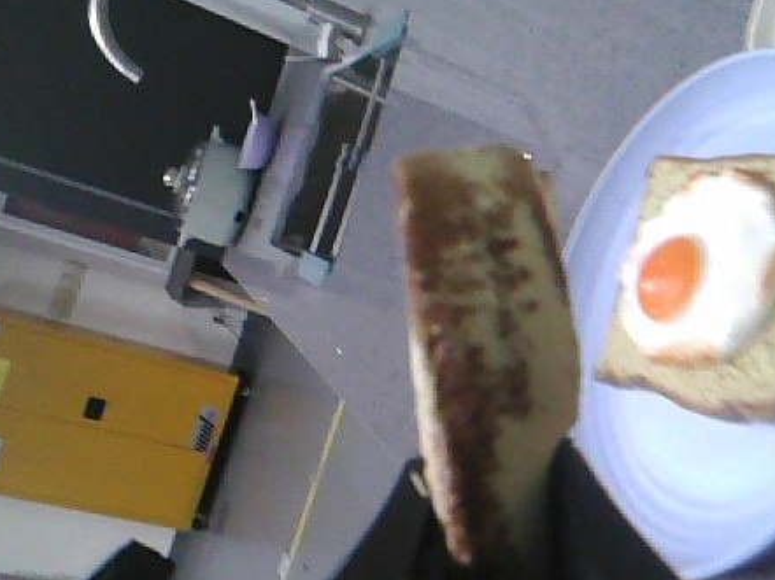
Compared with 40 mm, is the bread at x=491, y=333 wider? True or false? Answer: false
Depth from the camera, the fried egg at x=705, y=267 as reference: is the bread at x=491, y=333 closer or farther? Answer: closer
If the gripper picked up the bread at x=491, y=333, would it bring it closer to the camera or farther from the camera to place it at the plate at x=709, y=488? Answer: farther
